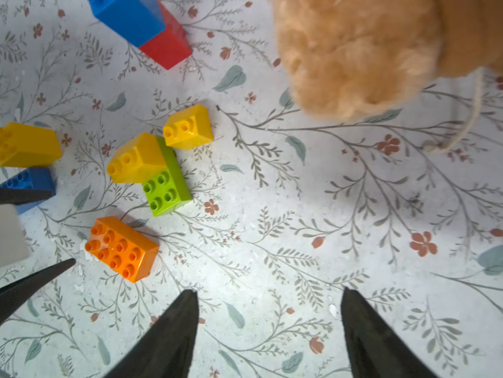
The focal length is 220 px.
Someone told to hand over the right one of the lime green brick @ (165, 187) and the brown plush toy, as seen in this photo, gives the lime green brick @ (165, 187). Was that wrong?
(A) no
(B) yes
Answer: B
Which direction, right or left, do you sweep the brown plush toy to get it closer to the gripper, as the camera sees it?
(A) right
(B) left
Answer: B
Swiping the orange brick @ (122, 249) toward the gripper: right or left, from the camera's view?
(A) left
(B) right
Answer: B
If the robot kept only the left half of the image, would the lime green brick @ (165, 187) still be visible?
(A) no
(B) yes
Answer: B
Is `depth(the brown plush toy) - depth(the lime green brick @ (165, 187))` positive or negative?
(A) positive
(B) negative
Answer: B
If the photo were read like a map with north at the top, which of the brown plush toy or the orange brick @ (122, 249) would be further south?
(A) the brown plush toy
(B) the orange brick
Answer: B
